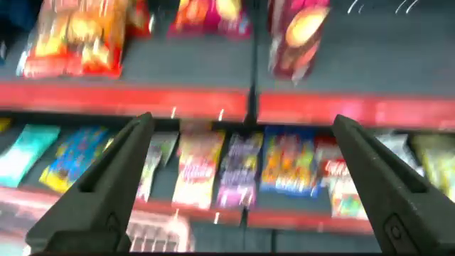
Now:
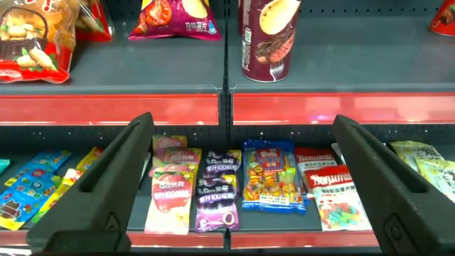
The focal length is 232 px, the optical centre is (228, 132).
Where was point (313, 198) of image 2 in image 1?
[327, 185]
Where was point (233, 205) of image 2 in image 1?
[251, 186]
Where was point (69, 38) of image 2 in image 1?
[119, 39]
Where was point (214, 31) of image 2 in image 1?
[243, 32]
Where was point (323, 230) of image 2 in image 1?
[333, 216]
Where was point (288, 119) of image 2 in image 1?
[309, 116]
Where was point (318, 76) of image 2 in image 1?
[337, 80]
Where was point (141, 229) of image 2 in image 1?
[169, 201]
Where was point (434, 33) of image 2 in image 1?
out of view
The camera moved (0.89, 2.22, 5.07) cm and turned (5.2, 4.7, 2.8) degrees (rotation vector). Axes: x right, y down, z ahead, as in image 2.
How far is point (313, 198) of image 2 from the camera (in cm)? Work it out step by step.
In image 1: (327, 185)
Lens distortion: small
Corrected for the turn = (327, 185) rotated by (-5.2, -4.7, -2.8) degrees = (310, 201)
Parallax in x = 310 - 313 = -3 px, too small to triangulate
Estimated depth ≈ 61.1 cm
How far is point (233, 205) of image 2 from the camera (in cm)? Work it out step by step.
In image 1: (251, 186)
Lens distortion: small
Corrected for the turn = (251, 186) rotated by (-5.2, -4.7, -2.8) degrees = (235, 208)
Parallax in y = 208 - 205 = 3 px, too small to triangulate
Estimated depth ≈ 58.7 cm
